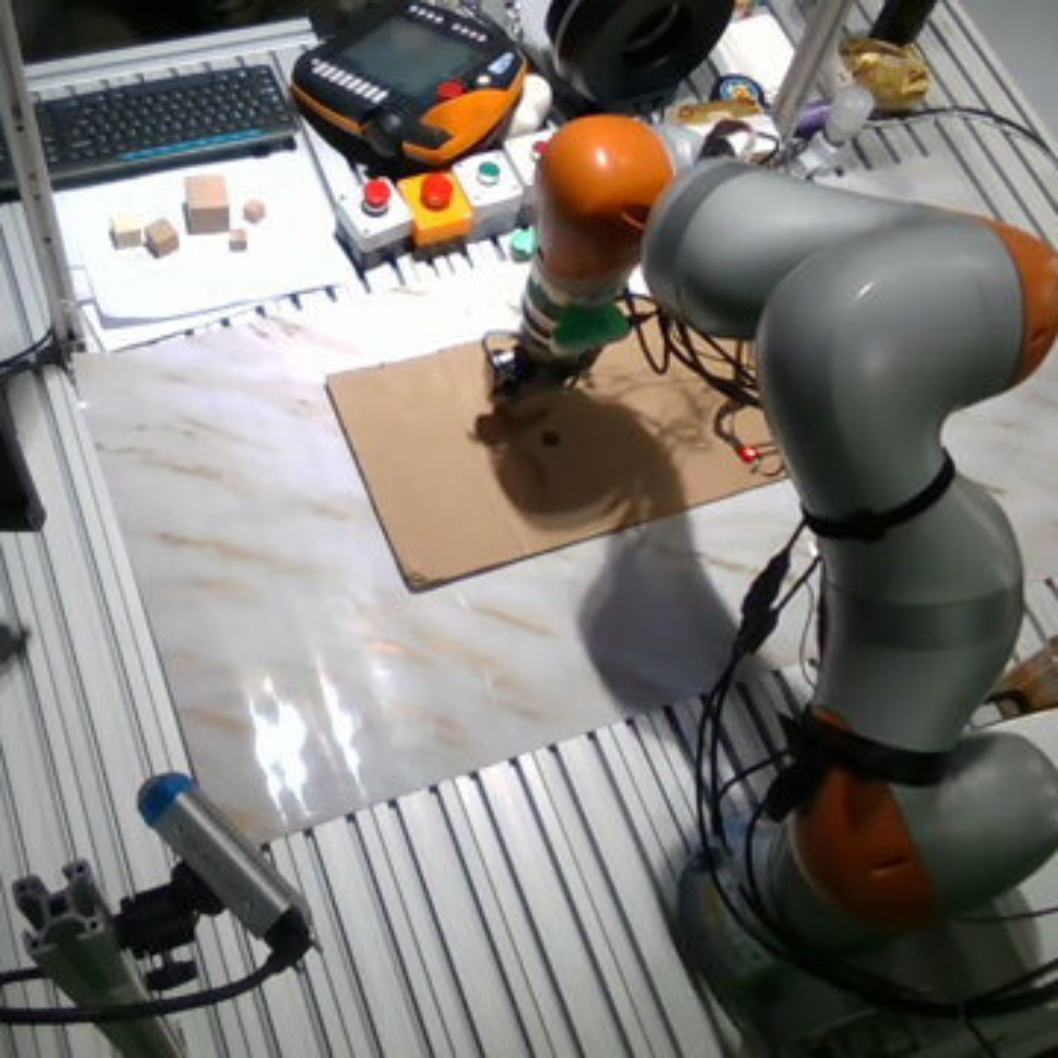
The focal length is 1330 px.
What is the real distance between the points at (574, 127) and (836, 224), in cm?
29.1
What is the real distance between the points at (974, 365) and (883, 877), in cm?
36.7
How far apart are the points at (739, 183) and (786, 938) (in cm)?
64.0
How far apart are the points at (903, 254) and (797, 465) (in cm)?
15.3
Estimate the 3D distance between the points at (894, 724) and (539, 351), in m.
0.620
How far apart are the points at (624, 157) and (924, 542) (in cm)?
45.0
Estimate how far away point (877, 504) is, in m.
0.884
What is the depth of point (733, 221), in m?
1.000
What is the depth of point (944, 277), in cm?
84.7
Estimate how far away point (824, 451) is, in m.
0.876
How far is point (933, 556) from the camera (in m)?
0.895
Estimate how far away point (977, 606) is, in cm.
90.8
